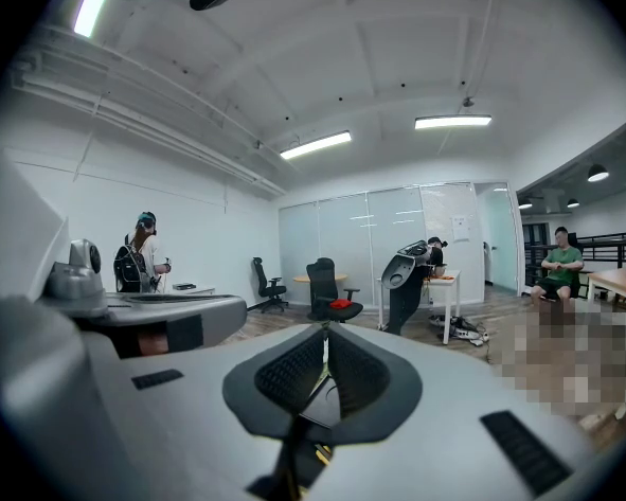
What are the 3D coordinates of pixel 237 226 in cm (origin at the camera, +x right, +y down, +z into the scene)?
(-157.4, -50.1, 318.7)

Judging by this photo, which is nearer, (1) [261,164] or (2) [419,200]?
(2) [419,200]

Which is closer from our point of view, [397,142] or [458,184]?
[458,184]

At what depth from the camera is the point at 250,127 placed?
8.615 ft

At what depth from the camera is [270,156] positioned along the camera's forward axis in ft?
10.62

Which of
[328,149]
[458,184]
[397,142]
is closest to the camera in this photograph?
[458,184]

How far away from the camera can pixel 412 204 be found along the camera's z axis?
270.4 cm

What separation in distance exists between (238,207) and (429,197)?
3.89 m

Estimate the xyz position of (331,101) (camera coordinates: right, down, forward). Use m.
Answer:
(0.265, -2.610, 2.162)

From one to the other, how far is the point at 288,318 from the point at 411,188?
3481mm

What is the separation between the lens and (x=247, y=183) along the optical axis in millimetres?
3419

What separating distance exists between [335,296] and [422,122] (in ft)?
9.05

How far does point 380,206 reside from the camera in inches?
117.01

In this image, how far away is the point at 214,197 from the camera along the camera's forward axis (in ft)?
8.91

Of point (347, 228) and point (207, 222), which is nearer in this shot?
point (207, 222)

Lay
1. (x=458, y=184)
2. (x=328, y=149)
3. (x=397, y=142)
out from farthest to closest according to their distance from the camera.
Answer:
(x=328, y=149)
(x=397, y=142)
(x=458, y=184)

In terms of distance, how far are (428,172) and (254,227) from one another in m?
3.94

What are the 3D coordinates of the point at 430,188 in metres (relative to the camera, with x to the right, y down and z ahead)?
(2.296, -1.234, 2.550)

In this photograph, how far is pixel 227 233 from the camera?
116.66 inches

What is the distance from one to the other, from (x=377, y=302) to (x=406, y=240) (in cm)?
132.9

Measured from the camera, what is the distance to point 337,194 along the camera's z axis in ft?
11.13

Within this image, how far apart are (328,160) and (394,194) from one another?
174.5cm

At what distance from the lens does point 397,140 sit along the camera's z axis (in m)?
2.80
